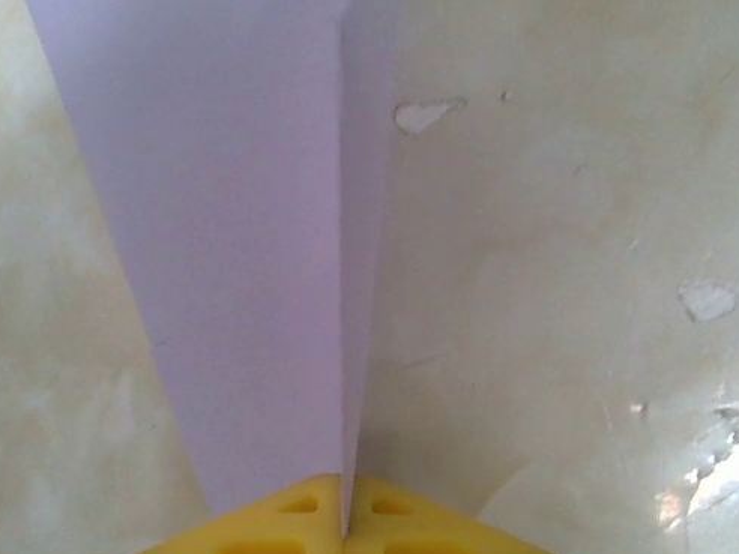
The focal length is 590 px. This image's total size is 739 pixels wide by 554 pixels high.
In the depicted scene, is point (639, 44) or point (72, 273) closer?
point (639, 44)

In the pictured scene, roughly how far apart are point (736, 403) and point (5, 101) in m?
0.147

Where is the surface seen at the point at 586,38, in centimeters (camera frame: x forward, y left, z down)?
(9.7, -3.5, -3.8)

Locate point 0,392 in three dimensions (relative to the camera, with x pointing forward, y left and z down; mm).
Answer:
(121, 79, 25)

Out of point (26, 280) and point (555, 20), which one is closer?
point (555, 20)

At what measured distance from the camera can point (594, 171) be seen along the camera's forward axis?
3.82 inches

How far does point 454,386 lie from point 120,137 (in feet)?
0.261

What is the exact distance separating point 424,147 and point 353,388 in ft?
0.143

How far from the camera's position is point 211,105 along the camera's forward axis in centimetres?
11.0

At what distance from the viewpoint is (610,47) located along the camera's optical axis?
0.097 metres

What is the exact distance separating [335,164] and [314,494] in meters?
0.056

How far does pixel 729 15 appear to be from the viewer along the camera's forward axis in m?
0.093

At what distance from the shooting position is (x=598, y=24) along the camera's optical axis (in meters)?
0.097

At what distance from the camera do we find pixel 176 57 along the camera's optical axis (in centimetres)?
11.2

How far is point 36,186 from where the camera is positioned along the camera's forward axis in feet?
0.389

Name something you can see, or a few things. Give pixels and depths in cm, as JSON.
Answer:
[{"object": "lilac paper", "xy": [247, 197], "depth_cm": 10.9}]

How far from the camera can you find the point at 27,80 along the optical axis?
119mm
